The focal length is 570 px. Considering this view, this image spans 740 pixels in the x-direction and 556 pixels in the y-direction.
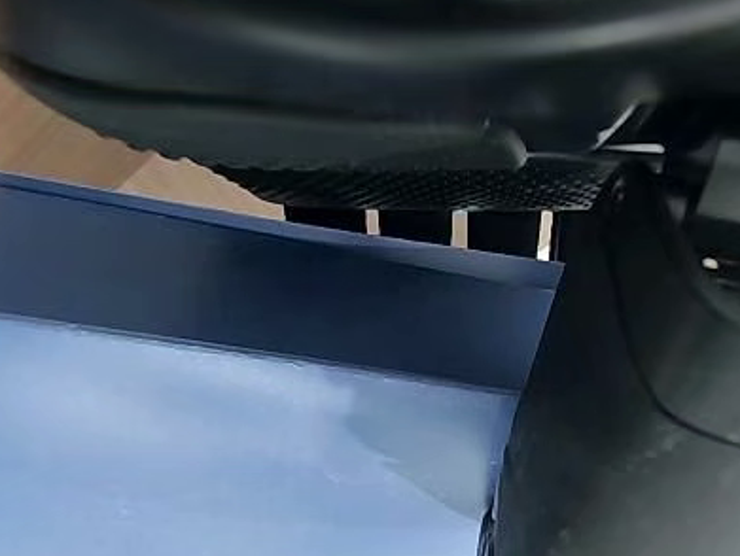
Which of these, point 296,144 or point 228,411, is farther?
point 228,411

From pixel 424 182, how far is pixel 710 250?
3.8 cm

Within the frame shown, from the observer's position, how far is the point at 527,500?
3.13 inches

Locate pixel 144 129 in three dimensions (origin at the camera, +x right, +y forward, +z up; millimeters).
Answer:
(-22, 65, 15)

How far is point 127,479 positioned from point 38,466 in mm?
15

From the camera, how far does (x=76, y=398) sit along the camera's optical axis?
108 mm

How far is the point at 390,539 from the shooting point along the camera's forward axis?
0.124m

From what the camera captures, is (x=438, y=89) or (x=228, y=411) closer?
(x=438, y=89)

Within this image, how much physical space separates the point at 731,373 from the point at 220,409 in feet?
0.276

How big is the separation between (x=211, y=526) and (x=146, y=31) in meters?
0.105

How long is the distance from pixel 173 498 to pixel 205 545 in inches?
0.72

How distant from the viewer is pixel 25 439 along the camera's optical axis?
115 millimetres

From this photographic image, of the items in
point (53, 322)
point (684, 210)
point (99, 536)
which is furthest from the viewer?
point (99, 536)

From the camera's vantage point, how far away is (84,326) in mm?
100

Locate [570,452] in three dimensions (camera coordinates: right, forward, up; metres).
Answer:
(0.025, 0.068, -0.022)

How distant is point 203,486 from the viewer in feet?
0.392

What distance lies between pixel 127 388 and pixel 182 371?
0.011 m

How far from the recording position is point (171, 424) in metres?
0.110

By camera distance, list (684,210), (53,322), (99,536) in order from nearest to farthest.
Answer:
(684,210) < (53,322) < (99,536)

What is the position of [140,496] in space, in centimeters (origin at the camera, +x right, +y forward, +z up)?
(-4.5, 12.2, -4.4)

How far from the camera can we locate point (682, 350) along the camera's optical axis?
51 millimetres

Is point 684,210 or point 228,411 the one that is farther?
point 228,411

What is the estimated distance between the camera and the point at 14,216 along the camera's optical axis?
0.112m
